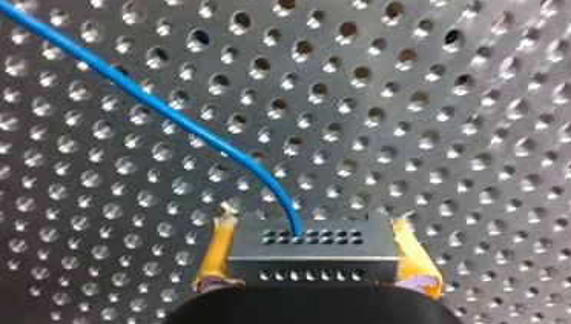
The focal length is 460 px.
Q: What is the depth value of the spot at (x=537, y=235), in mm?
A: Around 235 millimetres.
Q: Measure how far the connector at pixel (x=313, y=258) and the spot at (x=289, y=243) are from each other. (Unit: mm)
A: About 9 millimetres.
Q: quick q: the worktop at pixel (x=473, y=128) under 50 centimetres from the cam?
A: yes
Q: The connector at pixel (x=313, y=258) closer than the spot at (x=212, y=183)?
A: yes
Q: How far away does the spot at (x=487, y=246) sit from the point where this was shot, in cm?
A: About 24.1 centimetres.
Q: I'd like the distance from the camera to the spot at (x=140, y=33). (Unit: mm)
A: I'd say 200 millimetres.
